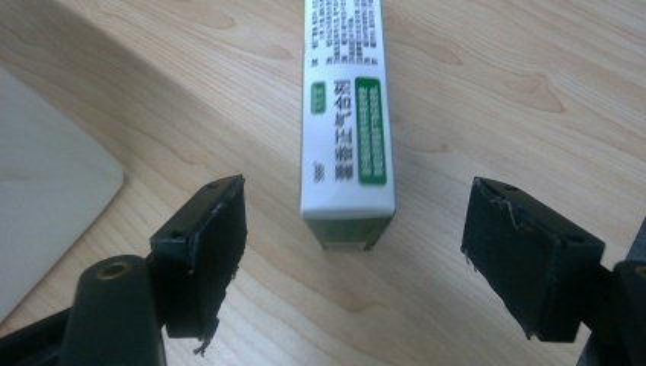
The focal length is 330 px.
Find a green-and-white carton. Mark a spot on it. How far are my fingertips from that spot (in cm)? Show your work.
Where the fingertips would meet: pixel (348, 202), depth ≈ 11.2 cm
Green-and-white carton: pixel (346, 163), depth ≈ 9.8 cm
Ahead = object depth - fingertip depth = 9.8 - 11.2 = -1.4 cm
Right of the fingertips ≈ -0.2 cm
Down from the fingertips ≈ -1.2 cm
Distance = sqrt(ahead^2 + right^2 + down^2) = sqrt((-1.4)^2 + (-0.2)^2 + (-1.2)^2) = 1.9 cm
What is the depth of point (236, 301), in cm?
17.7
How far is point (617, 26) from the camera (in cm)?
21.7
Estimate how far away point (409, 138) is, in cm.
20.1
